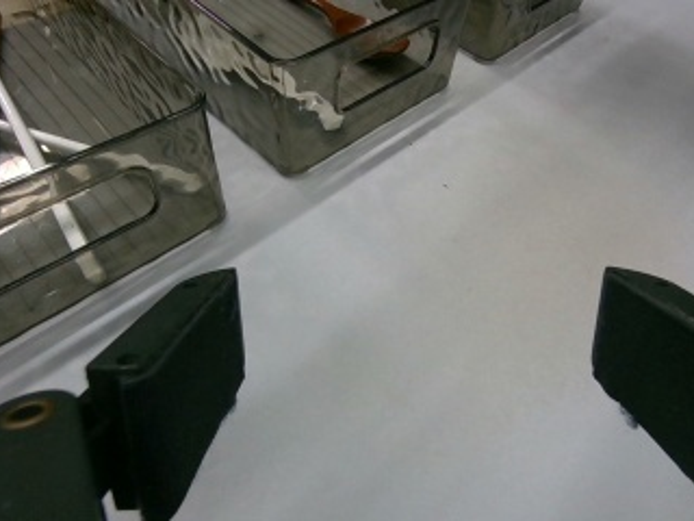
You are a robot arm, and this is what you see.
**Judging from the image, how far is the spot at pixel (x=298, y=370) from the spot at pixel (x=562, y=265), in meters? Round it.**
roughly 0.15 meters

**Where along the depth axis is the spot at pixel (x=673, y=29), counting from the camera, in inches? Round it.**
roughly 16 inches

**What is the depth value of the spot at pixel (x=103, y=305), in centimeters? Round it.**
roughly 23 centimeters

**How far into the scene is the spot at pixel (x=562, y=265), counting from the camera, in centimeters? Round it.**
roughly 25 centimeters

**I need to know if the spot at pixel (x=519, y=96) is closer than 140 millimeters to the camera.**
no

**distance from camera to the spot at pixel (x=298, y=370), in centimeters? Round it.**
roughly 22 centimeters

